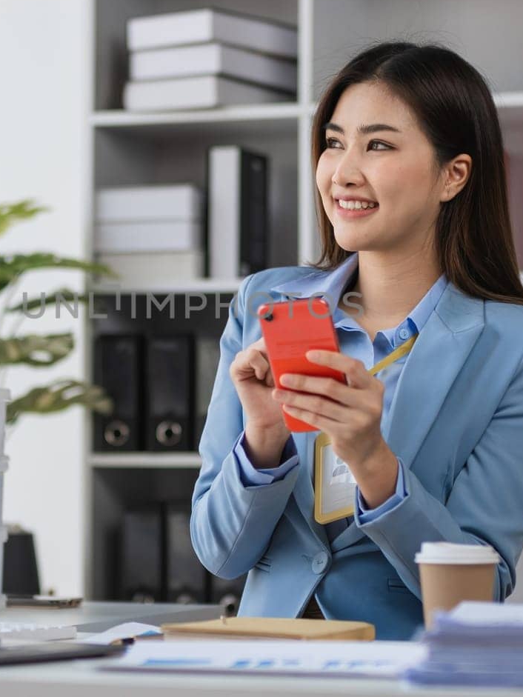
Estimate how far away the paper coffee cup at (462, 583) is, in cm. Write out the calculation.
Endpoints: (429, 542), (429, 628)
Physical size ≈ 13.4 cm
Size in the image = 628 - 542 = 86 px
Focal length ≈ 3060 px
Depth = focal length · physical size / size in the image = 3060 · 13.4 / 86 = 476.8 cm
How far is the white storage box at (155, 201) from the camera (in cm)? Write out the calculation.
Endpoints: (94, 205), (202, 202)
Physical size ≈ 28.0 cm
Size in the image = √((202 - 94)² + (205 - 202)²) = 108 px
Depth = focal length · physical size / size in the image = 3060 · 28.0 / 108 = 793.3 cm
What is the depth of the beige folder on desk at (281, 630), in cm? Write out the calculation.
Endpoints: (163, 626), (375, 630)
Physical size ≈ 33.9 cm
Size in the image = √((375 - 163)² + (630 - 626)²) = 212 px
Depth = focal length · physical size / size in the image = 3060 · 33.9 / 212 = 489.3 cm
